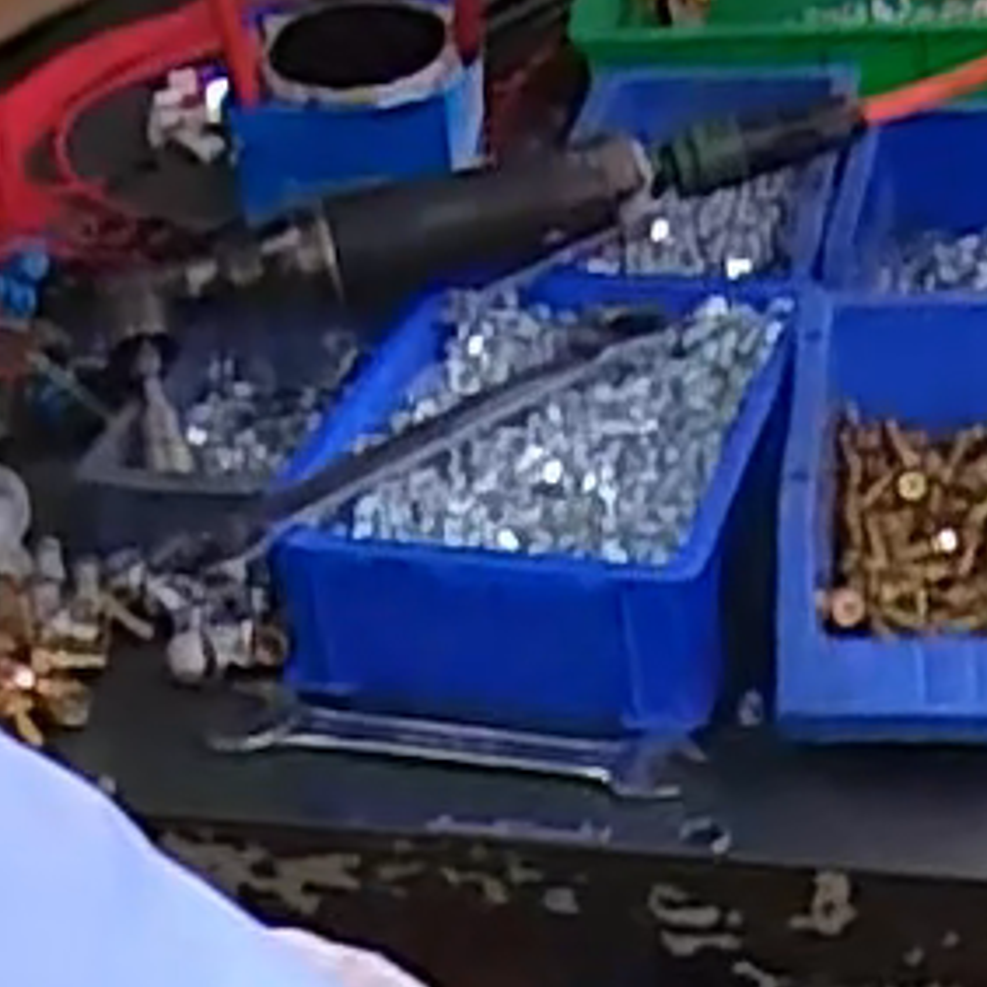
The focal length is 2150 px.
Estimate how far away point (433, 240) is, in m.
0.784
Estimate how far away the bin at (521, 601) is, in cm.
74.6
